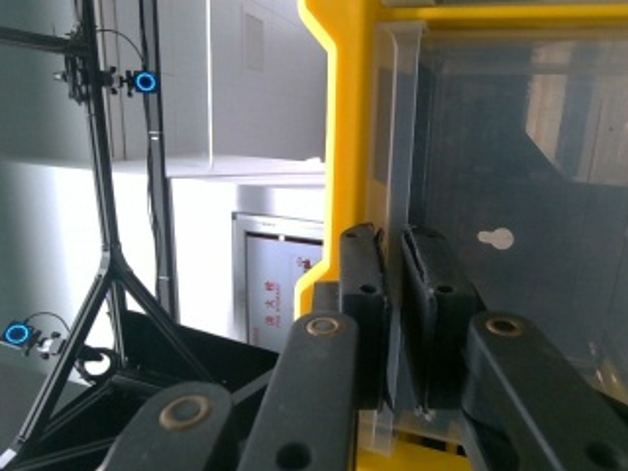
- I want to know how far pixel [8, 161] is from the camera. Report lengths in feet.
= 6.1
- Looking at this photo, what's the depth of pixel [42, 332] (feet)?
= 4.6
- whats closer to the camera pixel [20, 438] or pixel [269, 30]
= pixel [20, 438]
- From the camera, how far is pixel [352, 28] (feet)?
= 0.3
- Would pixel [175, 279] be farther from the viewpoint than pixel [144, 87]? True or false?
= true
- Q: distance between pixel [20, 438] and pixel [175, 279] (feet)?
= 2.2
